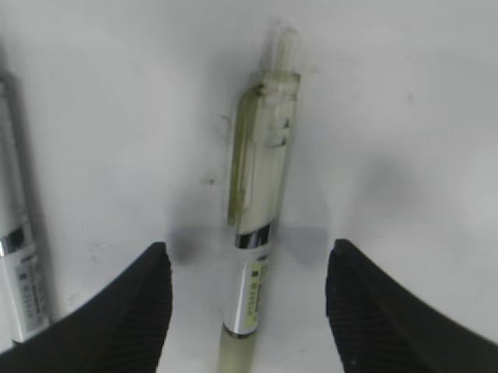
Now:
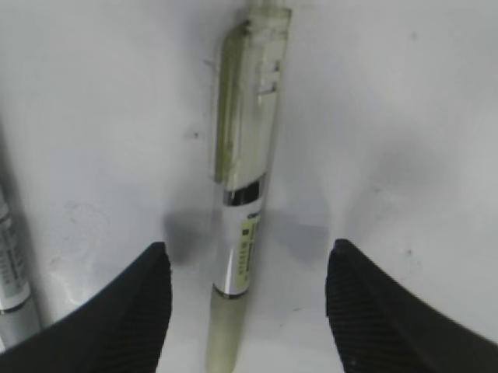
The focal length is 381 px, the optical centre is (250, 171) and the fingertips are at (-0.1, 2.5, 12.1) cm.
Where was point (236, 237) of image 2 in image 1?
[246, 278]
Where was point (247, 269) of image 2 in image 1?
[256, 309]
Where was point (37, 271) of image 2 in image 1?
[57, 306]
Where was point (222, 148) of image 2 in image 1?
[236, 194]
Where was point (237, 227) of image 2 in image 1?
[247, 268]
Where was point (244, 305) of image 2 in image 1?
[253, 344]
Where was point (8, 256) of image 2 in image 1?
[33, 291]
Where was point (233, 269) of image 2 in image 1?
[242, 309]
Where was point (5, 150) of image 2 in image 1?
[36, 191]
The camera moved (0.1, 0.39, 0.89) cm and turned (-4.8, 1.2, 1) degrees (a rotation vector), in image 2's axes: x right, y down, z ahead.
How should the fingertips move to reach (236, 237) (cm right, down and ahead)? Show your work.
Same point in image 1: (246, 278)
Lens distortion: small
With the camera's turn undone = (246, 278) rotated by (4.8, -1.2, -1) degrees = (240, 244)
Disparity in y = 244 − 237 = 7 px, too small to triangulate
Depth by eye ≈ 11.3 cm
Right of the camera = (x − centre x) × depth / focal length = (236 − 250) × 11.3 / 381 = -0.4 cm
Down from the camera = (y − centre y) × depth / focal length = (237 − 171) × 11.3 / 381 = 2.0 cm
From the fingertips = (right, down, depth) − fingertips = (-0.4, 2.0, 11.3) − (-0.1, 2.5, 12.1) = (-0.3, -0.5, -0.8) cm
Is that point where the fingertips would close? yes
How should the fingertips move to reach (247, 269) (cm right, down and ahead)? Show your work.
Same point in image 1: (256, 309)
Lens distortion: small
With the camera's turn undone = (256, 309) rotated by (4.8, -1.2, -1) degrees = (250, 274)
Disparity in y = 274 − 269 = 5 px, too small to triangulate
Depth by eye ≈ 11.9 cm
Right of the camera = (x − centre x) × depth / focal length = (247 − 250) × 11.9 / 381 = -0.1 cm
Down from the camera = (y − centre y) × depth / focal length = (269 − 171) × 11.9 / 381 = 3.1 cm
From the fingertips = (right, down, depth) − fingertips = (-0.1, 3.1, 11.9) − (-0.1, 2.5, 12.1) = (0.0, 0.6, -0.2) cm
Is that point where the fingertips would close? yes
